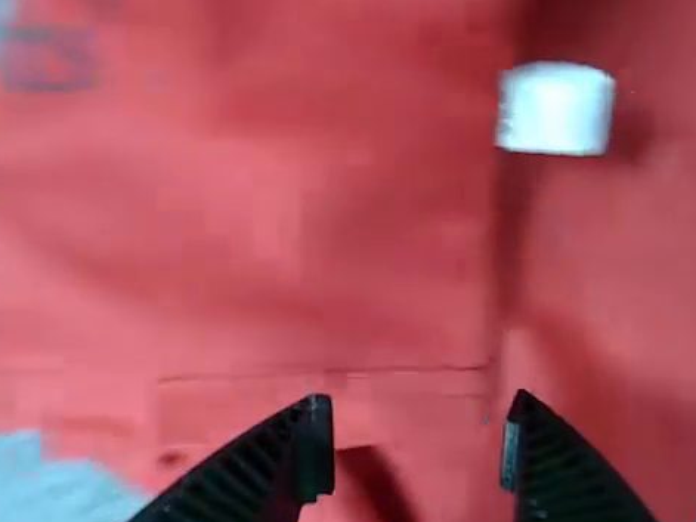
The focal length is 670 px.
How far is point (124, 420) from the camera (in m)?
0.169
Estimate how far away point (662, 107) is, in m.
0.146
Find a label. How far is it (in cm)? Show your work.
Position in the image: (556, 108)
Edges: (499, 105), (612, 111)
Span in the image = √((612 − 499)² + (111 − 105)²) = 113 px
Actual span ≈ 2.4 cm
Depth = focal length × actual span ÷ span in the image = 670 × 2.4 ÷ 113 = 14.2 cm
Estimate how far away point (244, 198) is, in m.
0.157
